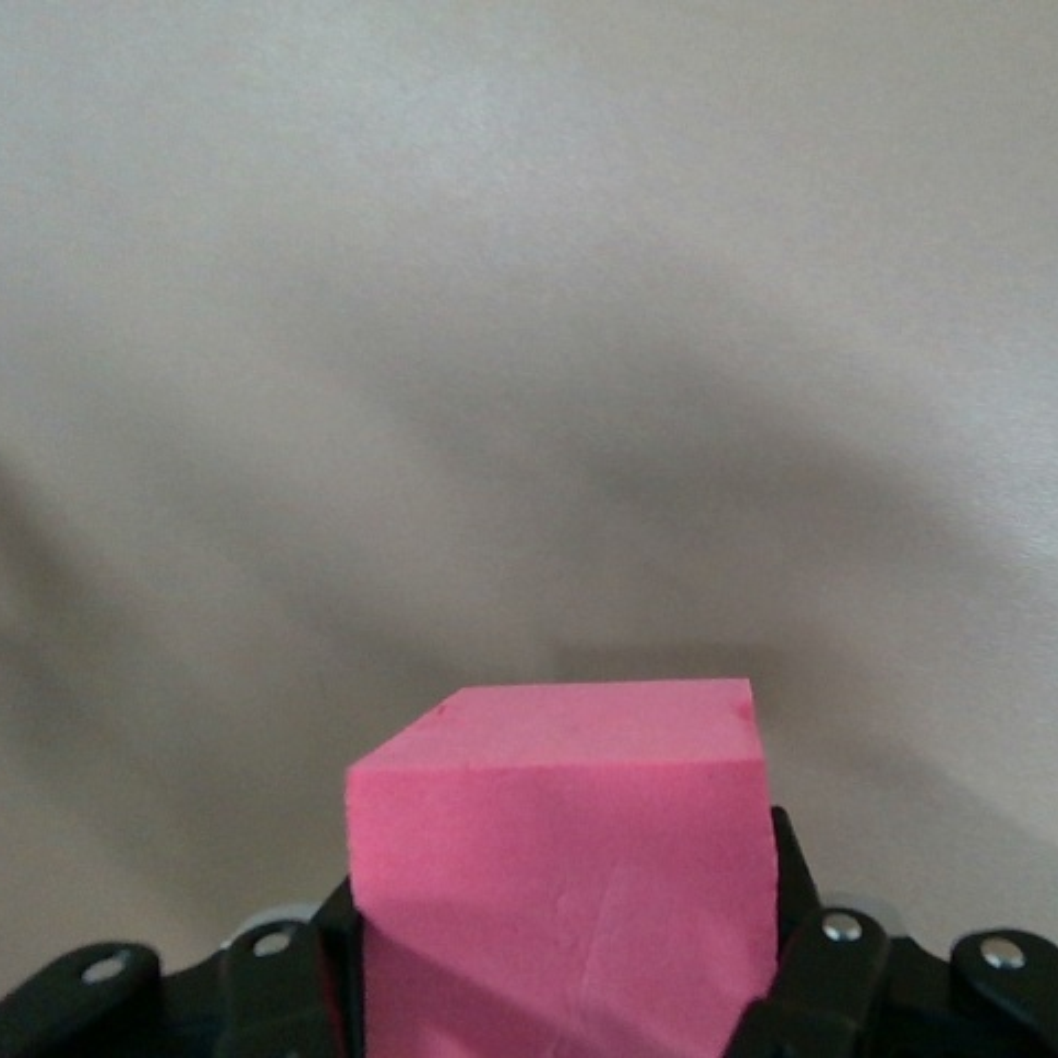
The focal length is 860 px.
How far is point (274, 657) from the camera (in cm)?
27.4
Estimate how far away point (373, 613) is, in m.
0.262
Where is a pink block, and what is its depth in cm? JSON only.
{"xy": [565, 871], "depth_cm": 11.2}
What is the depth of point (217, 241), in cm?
27.5
